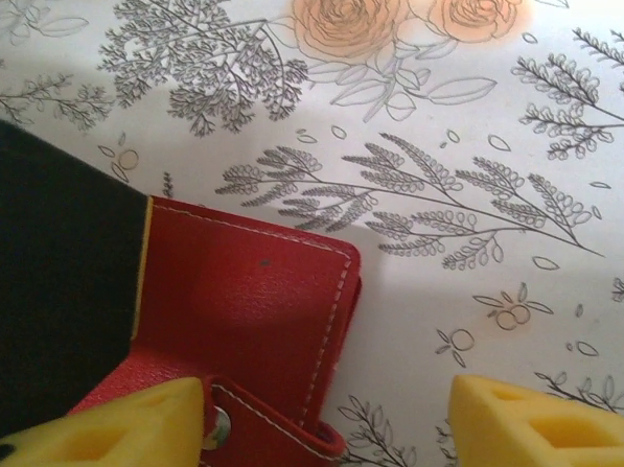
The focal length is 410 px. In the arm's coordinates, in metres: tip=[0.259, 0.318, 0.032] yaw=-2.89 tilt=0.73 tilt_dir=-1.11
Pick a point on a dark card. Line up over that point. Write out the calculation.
Dark card: at (49, 294)
Going straight down, the gripper lands at: (330, 395)
Offset right in the picture ≈ -0.038 m
Offset up in the picture ≈ 0.020 m
Picture right, in the arm's axes = (cos(yaw), sin(yaw)) = (cos(-2.89), sin(-2.89)) = (-0.969, -0.249)
Picture up, in the arm's axes = (-sin(yaw), cos(yaw)) = (0.249, -0.969)
Move = offset right × picture right + offset up × picture up = -0.038 × (-0.969, -0.249) + 0.020 × (0.249, -0.969) = (0.042, -0.010) m
New position = tip + move = (0.259, 0.318) + (0.042, -0.010) = (0.301, 0.308) m
Length of the move = √(0.042² + (-0.010)²) = 0.043 m
Lined up to begin with (within 0.02 m)? 0.043 ≥ 0.02, so no
